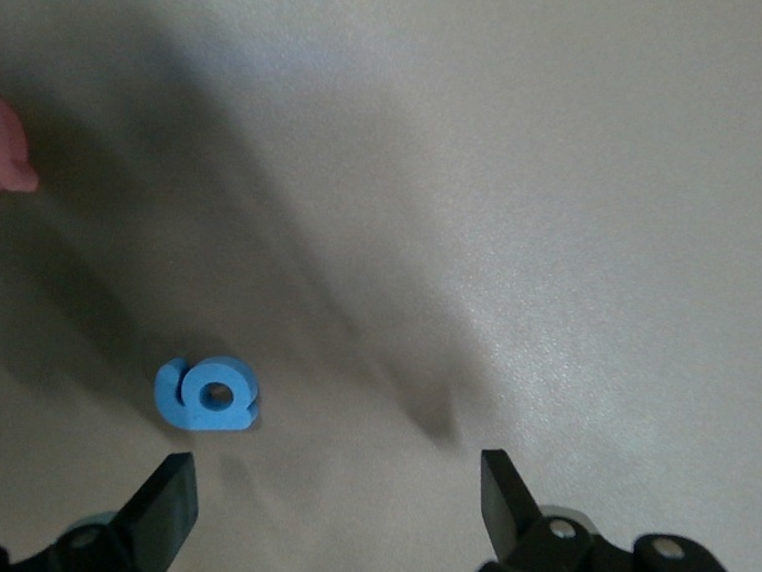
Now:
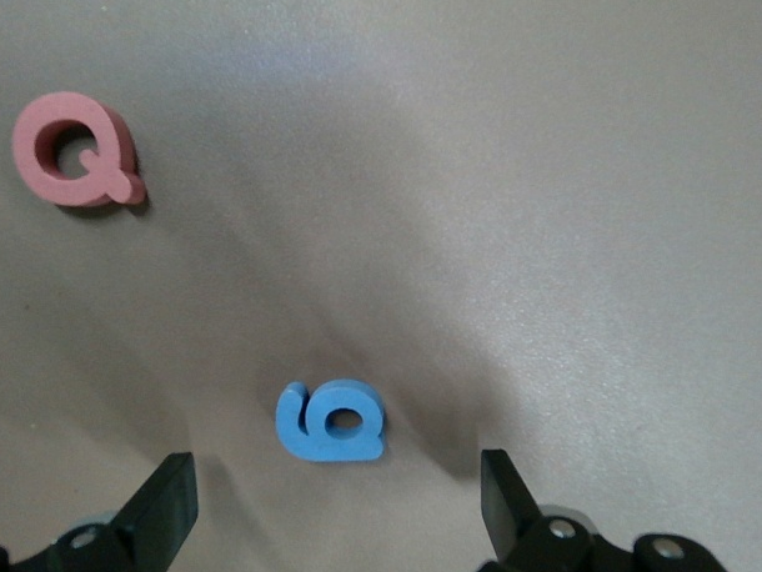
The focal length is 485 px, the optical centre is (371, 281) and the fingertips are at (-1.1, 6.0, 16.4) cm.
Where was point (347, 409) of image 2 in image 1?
[219, 384]
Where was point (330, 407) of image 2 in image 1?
[203, 381]
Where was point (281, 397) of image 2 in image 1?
[160, 371]
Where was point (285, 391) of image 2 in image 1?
[164, 366]
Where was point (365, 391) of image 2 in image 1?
[235, 368]
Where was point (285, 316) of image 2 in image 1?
[187, 298]
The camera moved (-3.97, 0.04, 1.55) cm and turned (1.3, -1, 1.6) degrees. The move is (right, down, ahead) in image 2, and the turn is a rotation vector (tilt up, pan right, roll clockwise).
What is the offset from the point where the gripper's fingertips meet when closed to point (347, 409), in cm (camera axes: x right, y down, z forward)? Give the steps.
In image 1: (219, 384)
Lens distortion: small
Without the rotation = (219, 384) rotated by (-1.3, 1, -1.6) degrees = (231, 399)
Parallax in x = 231 - 347 = -116 px
Pixels from centre = 231 - 371 = -140 px
Depth = (focal length * move right - pixels from centre * move ahead) / parallax = (485 * (-3.97) - (-140) * 1.55) / (-116) = (-1925.45 - (-217)) / (-116) = -1708.45 / (-116) = 14.7 cm
Right of the camera = (x - centre x) * depth / focal length = (347 - 371) * 14.7 / 485 = -0.7 cm
Down from the camera = (y - centre y) * depth / focal length = (409 - 281) * 14.7 / 485 = 3.9 cm
Offset = (right, down, depth) - fingertips = (-0.7, 3.9, 14.7) - (-1.1, 6.0, 16.4) = (0.4, -2.1, -1.7) cm
Is that point where the fingertips would close? no
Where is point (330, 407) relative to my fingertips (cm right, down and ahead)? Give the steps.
In image 1: (203, 381)
Lens distortion: small
Without the rotation = (203, 381) rotated by (-1.3, 1, -1.6) degrees = (215, 396)
Parallax in x = 215 - 330 = -115 px
Pixels from centre = 215 - 371 = -156 px
Depth = (focal length * move right - pixels from centre * move ahead) / parallax = (485 * (-3.97) - (-156) * 1.55) / (-115) = (-1925.45 - (-241.8)) / (-115) = -1683.65 / (-115) = 14.6 cm
Right of the camera = (x - centre x) * depth / focal length = (330 - 371) * 14.6 / 485 = -1.2 cm
Down from the camera = (y - centre y) * depth / focal length = (407 - 281) * 14.6 / 485 = 3.8 cm
Offset = (right, down, depth) - fingertips = (-1.2, 3.8, 14.6) - (-1.1, 6.0, 16.4) = (-0.1, -2.2, -1.8) cm
Is that point where the fingertips would close? no
